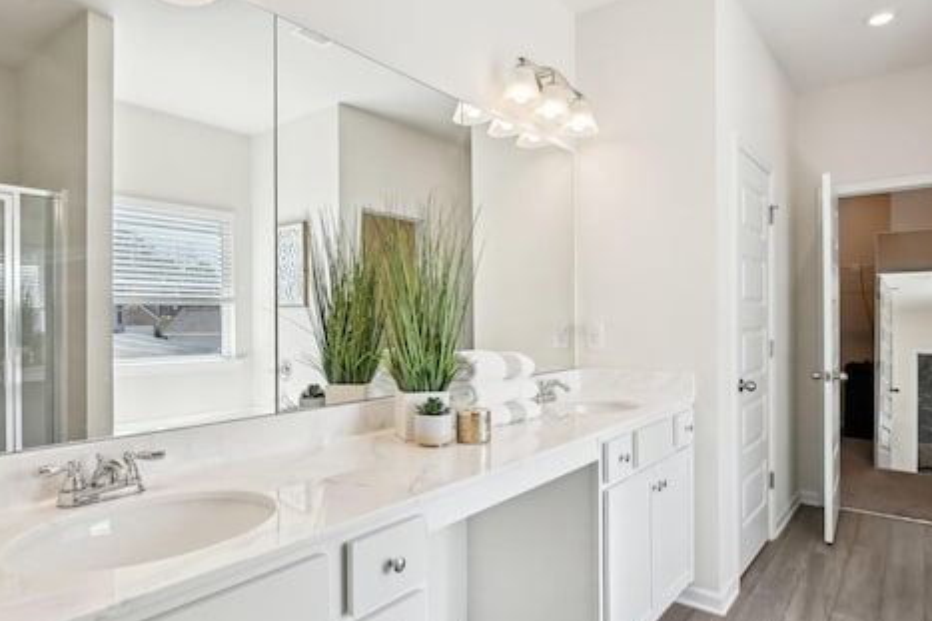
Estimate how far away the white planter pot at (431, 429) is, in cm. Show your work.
Edges: (413, 429), (455, 429)
Actual size ≈ 11.9 cm
Apparent size = 455 - 413 = 42 px
Focal length ≈ 580 px
Depth = focal length × actual size / apparent size = 580 × 11.9 / 42 = 164.3 cm
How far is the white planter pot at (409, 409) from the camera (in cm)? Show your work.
Edges: (394, 398), (451, 398)
Actual size ≈ 17.1 cm
Apparent size = 451 - 394 = 57 px
Depth = focal length × actual size / apparent size = 580 × 17.1 / 57 = 174.0 cm
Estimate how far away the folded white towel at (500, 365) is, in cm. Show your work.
Edges: (456, 365), (535, 365)
Actual size ≈ 27.5 cm
Apparent size = 535 - 456 = 79 px
Depth = focal length × actual size / apparent size = 580 × 27.5 / 79 = 201.9 cm
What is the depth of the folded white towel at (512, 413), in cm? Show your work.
Edges: (491, 417), (540, 406)
Actual size ≈ 17.5 cm
Apparent size = √((540 - 491)² + (417 - 406)²) = 50 px
Depth = focal length × actual size / apparent size = 580 × 17.5 / 50 = 203.0 cm
